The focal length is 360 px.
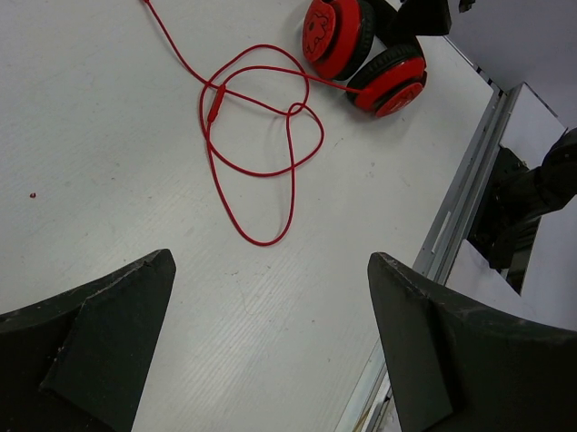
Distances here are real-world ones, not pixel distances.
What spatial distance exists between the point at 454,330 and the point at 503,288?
463mm

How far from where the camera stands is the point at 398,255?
40.4 cm

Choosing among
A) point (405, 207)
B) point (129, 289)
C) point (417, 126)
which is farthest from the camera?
point (417, 126)

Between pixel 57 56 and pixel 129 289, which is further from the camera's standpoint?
pixel 57 56

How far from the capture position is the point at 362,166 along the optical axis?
1.389 feet

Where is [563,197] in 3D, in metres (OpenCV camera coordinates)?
(0.329, -0.022, 0.428)

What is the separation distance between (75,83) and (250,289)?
237 mm

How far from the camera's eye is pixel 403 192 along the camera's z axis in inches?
17.30

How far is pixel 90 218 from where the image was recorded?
0.278m

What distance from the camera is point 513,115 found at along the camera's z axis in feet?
2.009

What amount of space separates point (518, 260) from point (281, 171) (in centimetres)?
37.5

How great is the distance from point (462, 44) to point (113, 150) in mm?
630

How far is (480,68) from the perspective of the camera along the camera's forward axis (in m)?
0.661

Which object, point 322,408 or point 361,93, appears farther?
point 361,93

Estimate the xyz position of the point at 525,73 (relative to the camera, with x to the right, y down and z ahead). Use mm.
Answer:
(424, -256, 640)

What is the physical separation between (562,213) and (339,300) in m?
0.475

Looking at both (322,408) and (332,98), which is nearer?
(322,408)

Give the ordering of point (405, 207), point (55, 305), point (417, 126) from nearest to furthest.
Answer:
point (55, 305)
point (405, 207)
point (417, 126)

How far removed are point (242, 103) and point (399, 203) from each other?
0.711ft

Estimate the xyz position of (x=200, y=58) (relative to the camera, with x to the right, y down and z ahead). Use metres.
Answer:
(-0.092, -0.165, 0.372)

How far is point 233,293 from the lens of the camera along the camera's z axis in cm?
30.9

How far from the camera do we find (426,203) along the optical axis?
451 millimetres

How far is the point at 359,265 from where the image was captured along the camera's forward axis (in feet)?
1.234
